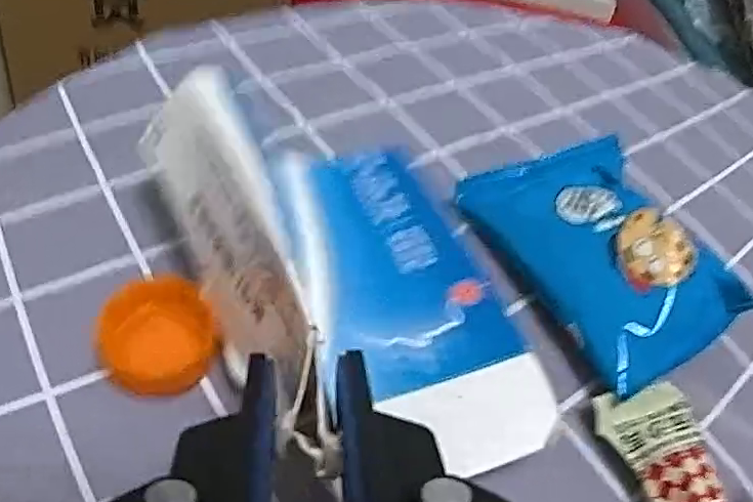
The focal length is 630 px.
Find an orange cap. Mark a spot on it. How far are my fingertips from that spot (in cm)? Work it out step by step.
Where the fingertips would meet: pixel (296, 379), depth ≈ 13.1 cm
Orange cap: pixel (157, 335), depth ≈ 15.4 cm
Ahead = object depth − fingertip depth = 15.4 − 13.1 = 2.3 cm
Right of the fingertips ≈ -3.5 cm
Down from the fingertips ≈ -0.4 cm
Distance = √(ahead² + right² + down²) = √(2.3² + (-3.5)² + (-0.4)²) = 4.2 cm
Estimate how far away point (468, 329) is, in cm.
14.5
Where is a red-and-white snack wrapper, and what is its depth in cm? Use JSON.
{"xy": [684, 473], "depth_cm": 13.0}
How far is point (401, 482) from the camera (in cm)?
8.4
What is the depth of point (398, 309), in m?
0.153
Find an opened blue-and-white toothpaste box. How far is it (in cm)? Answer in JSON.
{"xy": [398, 289], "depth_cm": 15.7}
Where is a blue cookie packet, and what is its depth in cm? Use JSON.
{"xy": [613, 248], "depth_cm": 17.0}
